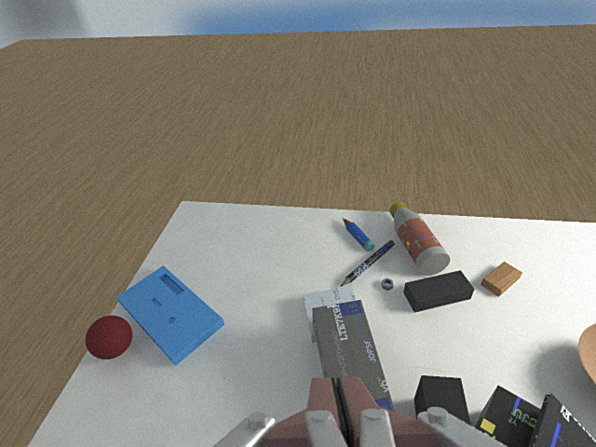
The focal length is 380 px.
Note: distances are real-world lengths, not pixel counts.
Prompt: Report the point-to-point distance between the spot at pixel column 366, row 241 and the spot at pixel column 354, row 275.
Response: About 0.07 m.

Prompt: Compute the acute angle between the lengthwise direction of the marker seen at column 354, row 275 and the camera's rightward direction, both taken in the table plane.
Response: About 43 deg.

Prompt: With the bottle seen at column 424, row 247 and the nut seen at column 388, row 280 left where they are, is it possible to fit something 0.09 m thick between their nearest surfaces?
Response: No.

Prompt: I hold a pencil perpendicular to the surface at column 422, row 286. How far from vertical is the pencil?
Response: About 0 deg.

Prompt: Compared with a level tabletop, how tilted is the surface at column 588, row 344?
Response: About 51 deg.

